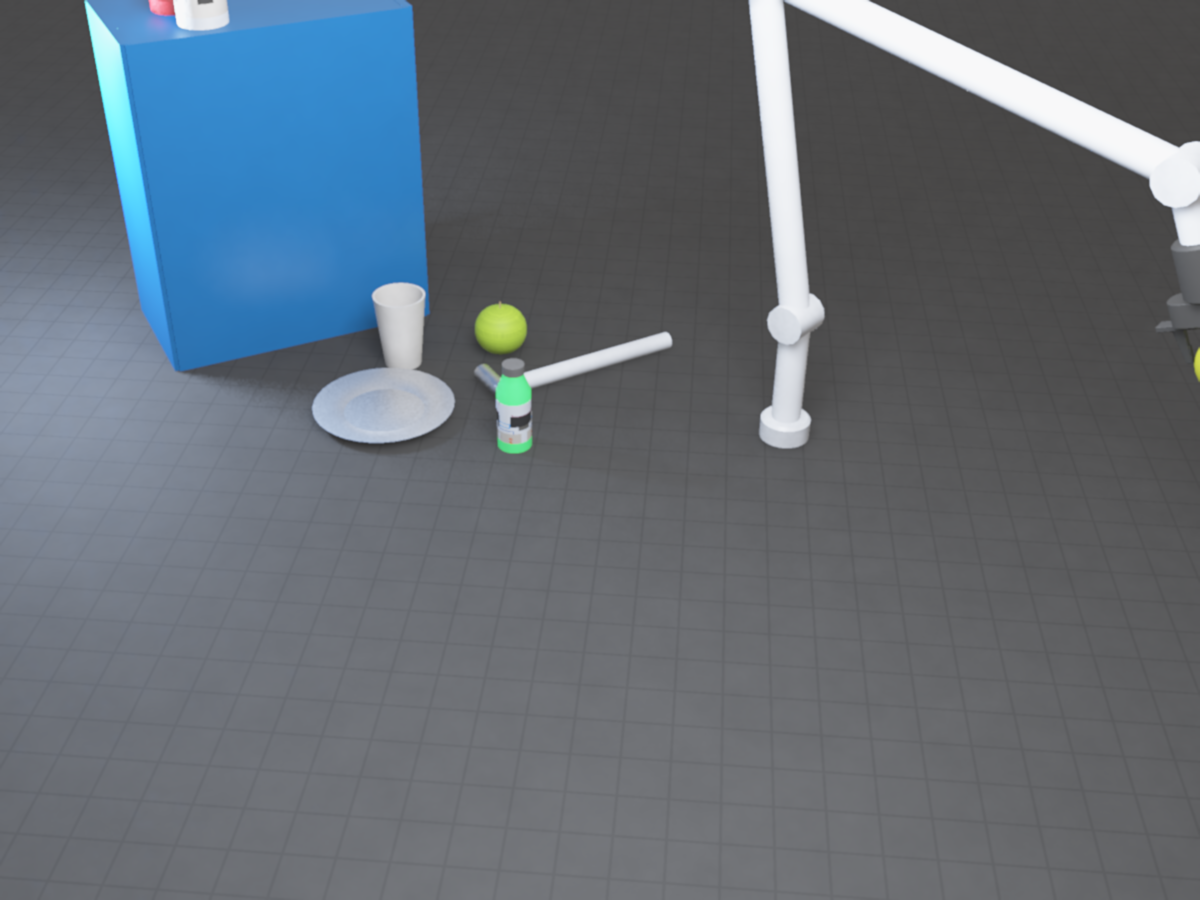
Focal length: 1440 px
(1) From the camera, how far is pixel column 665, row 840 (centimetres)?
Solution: 141 centimeters
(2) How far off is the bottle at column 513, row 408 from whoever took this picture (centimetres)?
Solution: 193 centimeters
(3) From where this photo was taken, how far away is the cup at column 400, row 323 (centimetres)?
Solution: 210 centimeters
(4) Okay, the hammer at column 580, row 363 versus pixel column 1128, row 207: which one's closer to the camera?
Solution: The hammer at column 580, row 363
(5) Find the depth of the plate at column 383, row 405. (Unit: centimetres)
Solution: 206 centimeters
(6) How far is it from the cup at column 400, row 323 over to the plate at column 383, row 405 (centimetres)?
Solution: 13 centimeters
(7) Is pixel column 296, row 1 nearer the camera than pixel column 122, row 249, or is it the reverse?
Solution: Pixel column 296, row 1
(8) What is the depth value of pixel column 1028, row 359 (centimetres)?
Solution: 221 centimeters
